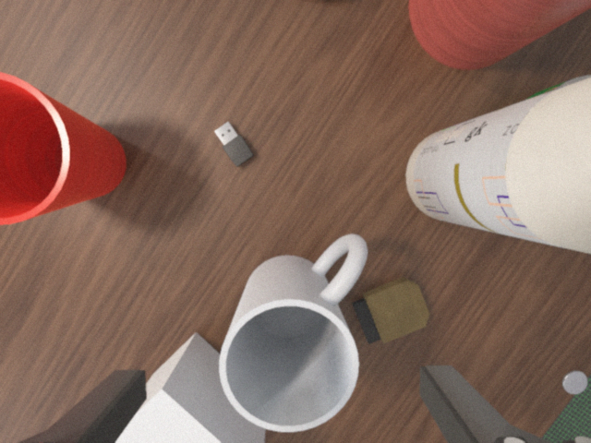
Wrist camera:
- What distance is the mug at pixel (x=294, y=344) from the camera at?
- 247 mm
- What's the camera depth reading for the bottle at pixel (x=513, y=170)?
- 134 mm
- Please tell me the depth of the block at pixel (x=189, y=403) as seen from the camera.
- 197 mm
